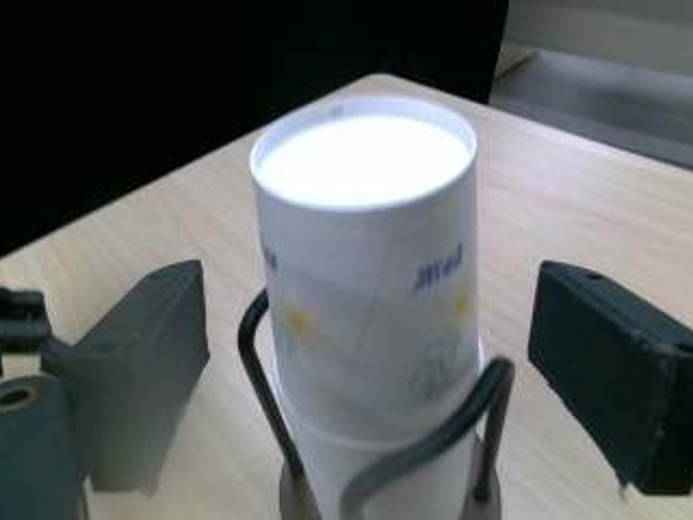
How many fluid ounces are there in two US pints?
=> 32 US fluid ounces
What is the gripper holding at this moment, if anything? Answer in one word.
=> Nothing
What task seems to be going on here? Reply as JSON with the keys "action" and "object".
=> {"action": "pick up", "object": "paper cup"}
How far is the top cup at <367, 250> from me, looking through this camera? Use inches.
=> Estimated at 4.1 inches.
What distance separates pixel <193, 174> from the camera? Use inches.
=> Close to 19.1 inches.
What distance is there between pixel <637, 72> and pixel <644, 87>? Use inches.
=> Looks like 5.2 inches.
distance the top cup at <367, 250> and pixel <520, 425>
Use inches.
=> Around 7.9 inches, point to point.
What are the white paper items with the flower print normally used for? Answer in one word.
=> Drinking
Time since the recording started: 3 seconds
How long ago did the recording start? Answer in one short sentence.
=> The recording started 3 seconds ago.
